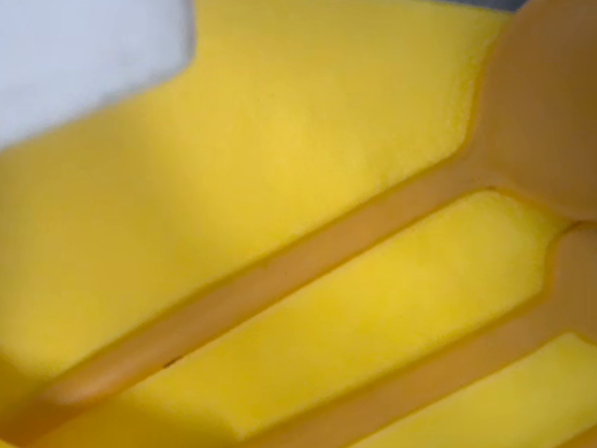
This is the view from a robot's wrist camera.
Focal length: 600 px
So how far away from us is pixel (512, 268) in this picture? Use centimeters.
It's about 12.5 cm away.
So how far away from us is pixel (505, 98) in this picture? Use centimeters.
It's about 12.4 cm away.
So how far away from us is pixel (265, 106) in this picture? Use centimeters.
It's about 12.5 cm away.
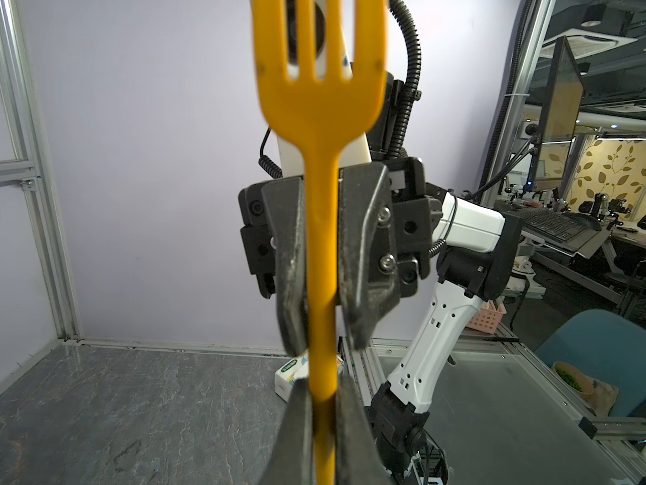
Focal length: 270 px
So how far away from us is pixel (167, 194) in this picture? Use centimeters.
It's about 62.1 cm away.
So how far away from us is pixel (278, 81) in this picture? Use centimeters.
It's about 6.6 cm away.
So how far away from us is pixel (604, 344) in this picture? Use centimeters.
It's about 112.1 cm away.
